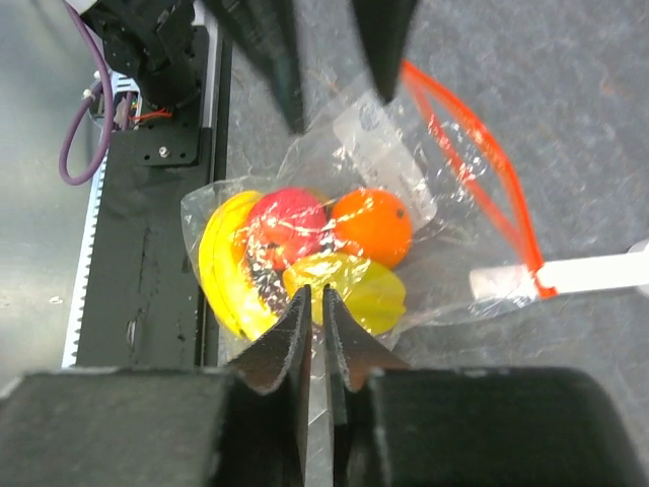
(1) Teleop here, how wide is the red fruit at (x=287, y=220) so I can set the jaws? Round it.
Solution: 7 centimeters wide.
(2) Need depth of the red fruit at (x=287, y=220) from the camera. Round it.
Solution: Roughly 31 centimeters from the viewpoint.
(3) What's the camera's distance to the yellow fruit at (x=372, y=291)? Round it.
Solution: About 31 centimeters from the camera.
